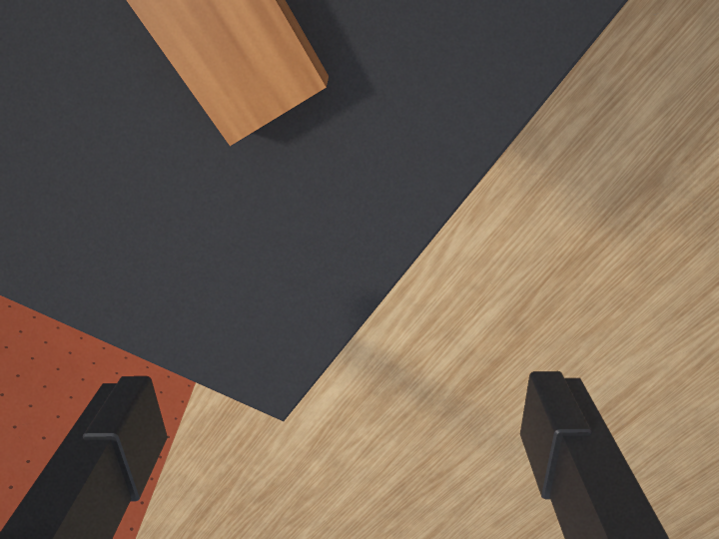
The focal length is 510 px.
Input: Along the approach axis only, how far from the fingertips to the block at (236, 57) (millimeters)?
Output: About 59 mm.
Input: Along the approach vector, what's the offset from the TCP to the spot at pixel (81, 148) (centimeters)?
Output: About 7.8 cm.
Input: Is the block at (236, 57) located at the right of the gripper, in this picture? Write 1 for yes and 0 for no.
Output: 0
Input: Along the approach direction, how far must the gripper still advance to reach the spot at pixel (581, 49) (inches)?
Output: About 3.2 in.
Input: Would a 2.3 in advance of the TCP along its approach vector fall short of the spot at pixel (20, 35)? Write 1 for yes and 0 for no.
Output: 1
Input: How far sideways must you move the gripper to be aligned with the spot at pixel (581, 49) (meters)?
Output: 0.079 m to the right.
